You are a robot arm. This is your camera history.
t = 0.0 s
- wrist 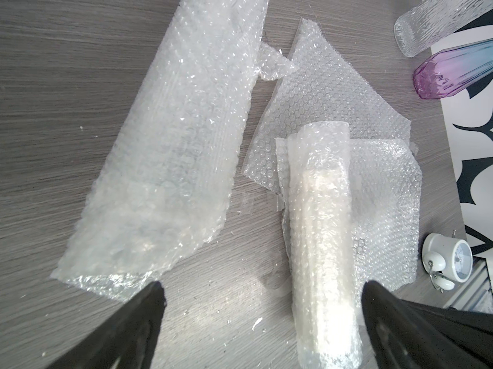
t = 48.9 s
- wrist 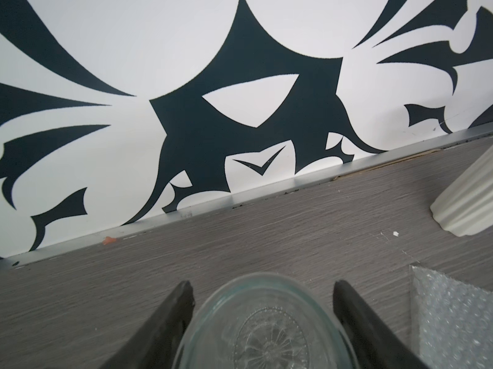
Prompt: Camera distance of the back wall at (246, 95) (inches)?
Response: 10 in

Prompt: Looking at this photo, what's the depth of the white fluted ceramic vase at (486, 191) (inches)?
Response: 9 in

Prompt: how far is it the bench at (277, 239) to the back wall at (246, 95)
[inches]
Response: 8 in

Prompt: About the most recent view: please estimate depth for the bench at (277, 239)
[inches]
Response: 12 in

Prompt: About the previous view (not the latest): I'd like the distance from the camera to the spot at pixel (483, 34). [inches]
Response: 17 in

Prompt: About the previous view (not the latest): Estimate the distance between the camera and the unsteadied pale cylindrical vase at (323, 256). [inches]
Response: 9 in

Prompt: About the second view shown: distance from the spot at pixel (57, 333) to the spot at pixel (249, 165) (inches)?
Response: 12 in

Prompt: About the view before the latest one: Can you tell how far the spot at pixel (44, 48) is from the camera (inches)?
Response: 7 in

